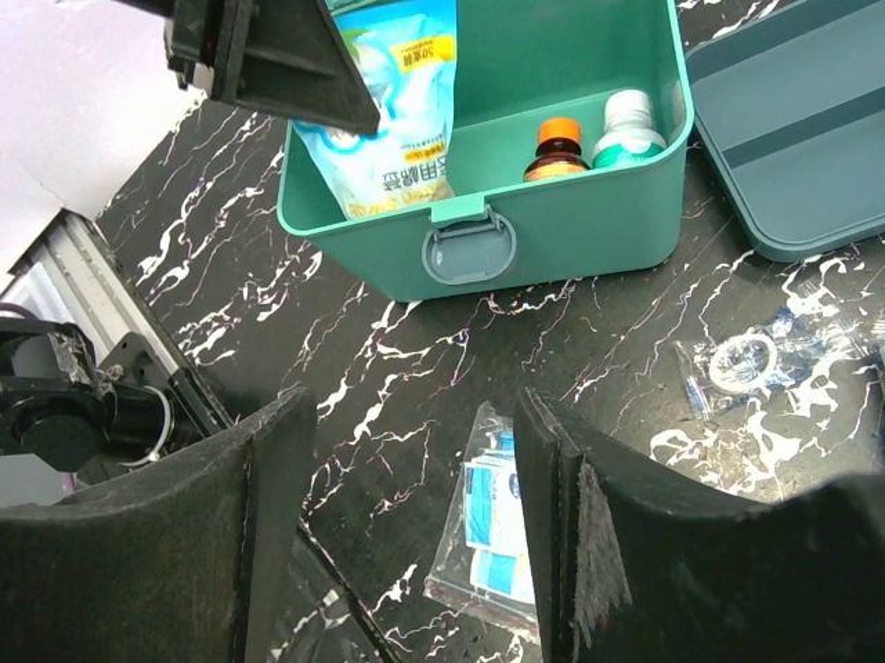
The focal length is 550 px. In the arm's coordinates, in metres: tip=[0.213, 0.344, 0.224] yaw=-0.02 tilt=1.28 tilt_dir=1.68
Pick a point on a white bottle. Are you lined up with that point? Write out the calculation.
White bottle: pixel (631, 141)
Spot straight below the gripper: (559, 477)
Error right in the image ≈ 0.069 m
Error up in the image ≈ 0.184 m
Image right, in the arm's axes = (cos(yaw), sin(yaw)) = (cos(-0.02), sin(-0.02)) = (1.000, -0.020)
Image up, in the arm's axes = (-sin(yaw), cos(yaw)) = (0.020, 1.000)
Move = error right × image right + error up × image up = 0.069 × (1.000, -0.020) + 0.184 × (0.020, 1.000) = (0.073, 0.183) m
New position = tip + move = (0.213, 0.344) + (0.073, 0.183) = (0.286, 0.527) m
Distance to move = √(0.073² + 0.183²) = 0.197 m
Lined up (within 0.02 m)? 0.197 ≥ 0.02, so no
